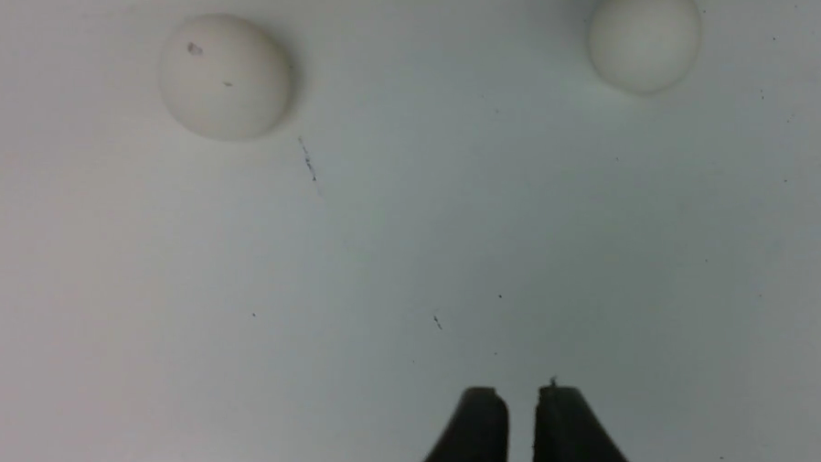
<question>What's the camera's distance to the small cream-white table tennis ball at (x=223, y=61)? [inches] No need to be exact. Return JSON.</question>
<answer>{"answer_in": 10}</answer>
